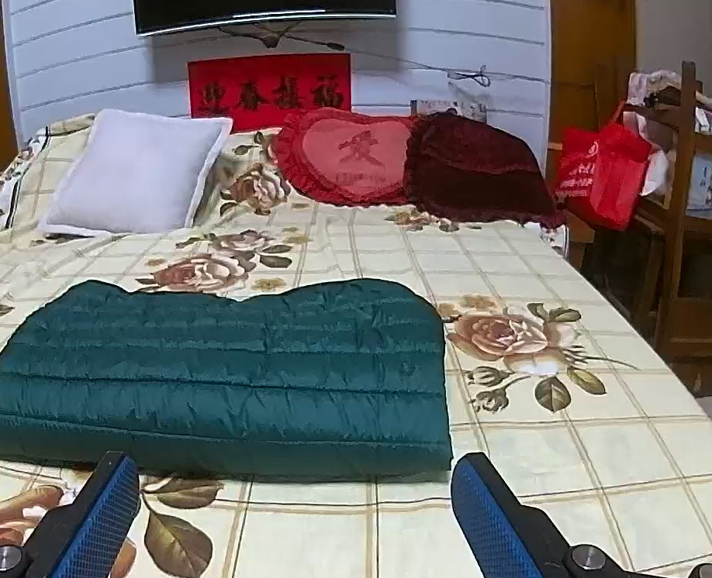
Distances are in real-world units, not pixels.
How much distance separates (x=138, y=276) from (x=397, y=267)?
0.46 metres

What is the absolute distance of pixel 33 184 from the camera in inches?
43.01

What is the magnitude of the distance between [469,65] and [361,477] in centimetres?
132.4

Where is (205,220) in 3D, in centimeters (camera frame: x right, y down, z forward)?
(-37.6, -17.9, 116.7)

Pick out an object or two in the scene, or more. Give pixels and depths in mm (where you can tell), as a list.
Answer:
- dark red cushion (478, 167): 1359 mm
- wooden shelf (703, 218)
- red bag (603, 171): 1188 mm
- red heart cushion (347, 156): 1313 mm
- white pillow (137, 183): 1037 mm

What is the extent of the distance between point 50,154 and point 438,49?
1179 mm

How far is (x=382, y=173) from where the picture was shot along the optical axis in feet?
4.27

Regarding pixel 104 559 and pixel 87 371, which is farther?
pixel 87 371

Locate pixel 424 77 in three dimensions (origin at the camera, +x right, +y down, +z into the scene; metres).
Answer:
(0.224, -0.647, 1.357)

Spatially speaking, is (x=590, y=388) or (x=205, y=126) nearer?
(x=590, y=388)

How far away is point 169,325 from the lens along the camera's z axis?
1.477 feet

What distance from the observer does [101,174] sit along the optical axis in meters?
1.03

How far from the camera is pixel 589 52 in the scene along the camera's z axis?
4.239ft

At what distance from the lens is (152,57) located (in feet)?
4.12

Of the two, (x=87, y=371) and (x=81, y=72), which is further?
(x=81, y=72)

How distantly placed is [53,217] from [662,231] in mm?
1565

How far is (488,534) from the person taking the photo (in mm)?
97

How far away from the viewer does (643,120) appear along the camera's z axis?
3.725ft
